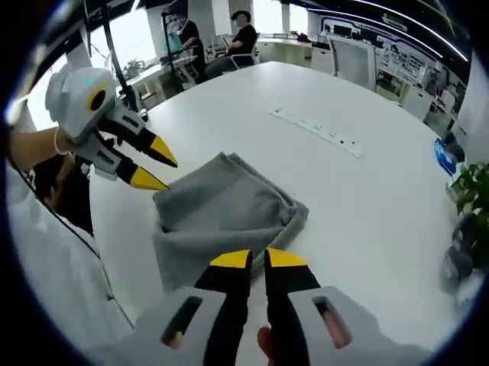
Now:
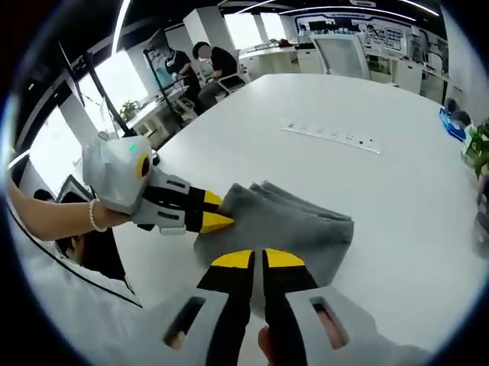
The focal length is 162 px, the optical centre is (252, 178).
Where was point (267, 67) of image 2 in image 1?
[280, 56]
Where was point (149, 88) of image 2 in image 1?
[158, 51]
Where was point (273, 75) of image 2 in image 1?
[280, 63]
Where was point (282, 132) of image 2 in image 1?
[270, 115]
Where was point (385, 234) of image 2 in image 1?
[345, 234]
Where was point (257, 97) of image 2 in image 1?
[259, 79]
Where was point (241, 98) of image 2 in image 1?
[244, 77]
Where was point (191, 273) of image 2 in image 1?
[151, 228]
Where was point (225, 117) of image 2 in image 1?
[221, 91]
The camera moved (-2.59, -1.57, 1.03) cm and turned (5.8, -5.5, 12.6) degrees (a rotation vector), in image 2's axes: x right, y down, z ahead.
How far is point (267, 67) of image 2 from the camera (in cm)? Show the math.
Same point in image 1: (280, 56)
Lens distortion: too large to triangulate
Depth by eye ≈ 264.9 cm
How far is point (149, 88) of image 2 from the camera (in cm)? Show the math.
Same point in image 1: (158, 51)
Lens distortion: too large to triangulate
Depth by eye ≈ 328.2 cm
